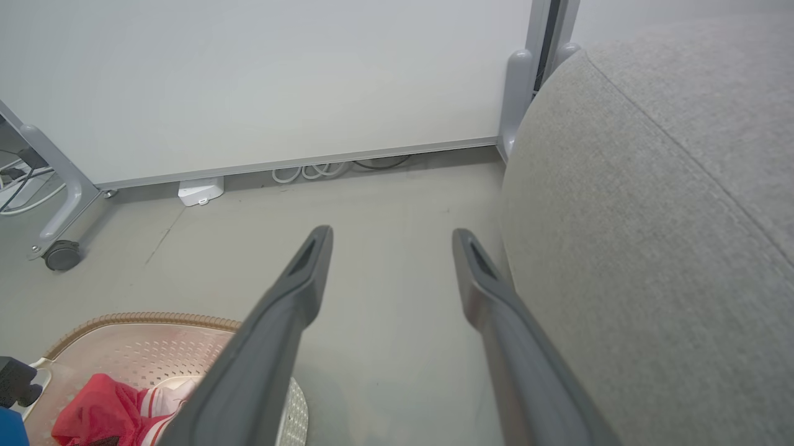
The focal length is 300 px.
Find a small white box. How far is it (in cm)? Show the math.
Pixel: (200, 190)
Edge pixels: (177, 194), (223, 189)
Apparent size = sqrt((223 - 177)^2 + (194 - 189)^2) = 46 px
Actual size ≈ 10.2 cm
Distance from the camera = focal length * actual size / apparent size = 300 * 10.2 / 46 = 66.5 cm
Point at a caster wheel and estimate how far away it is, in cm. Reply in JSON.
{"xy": [61, 255], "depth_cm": 58.8}
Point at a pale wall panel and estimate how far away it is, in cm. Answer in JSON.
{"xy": [279, 80], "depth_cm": 52.0}
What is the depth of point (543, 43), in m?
0.494
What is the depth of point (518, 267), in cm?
31.8
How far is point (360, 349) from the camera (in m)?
0.433
